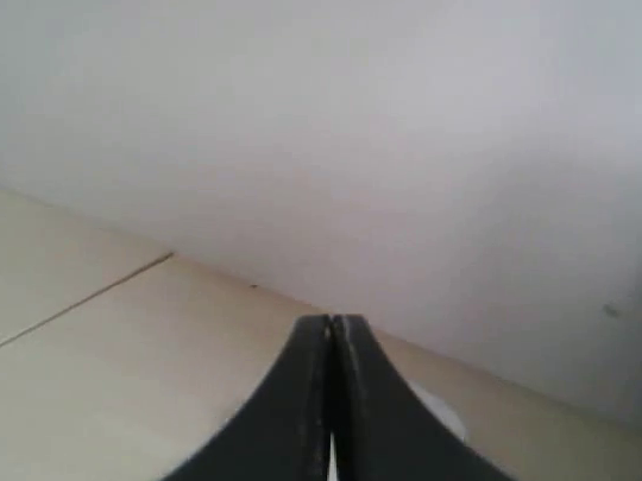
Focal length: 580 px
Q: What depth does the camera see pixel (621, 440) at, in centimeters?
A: 61.8 cm
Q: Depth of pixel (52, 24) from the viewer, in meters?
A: 0.699 m
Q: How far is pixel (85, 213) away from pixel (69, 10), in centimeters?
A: 25.0 cm
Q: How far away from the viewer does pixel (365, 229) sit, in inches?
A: 26.3 in
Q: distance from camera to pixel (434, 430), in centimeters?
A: 7.8 cm
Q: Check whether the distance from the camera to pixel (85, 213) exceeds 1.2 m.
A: no
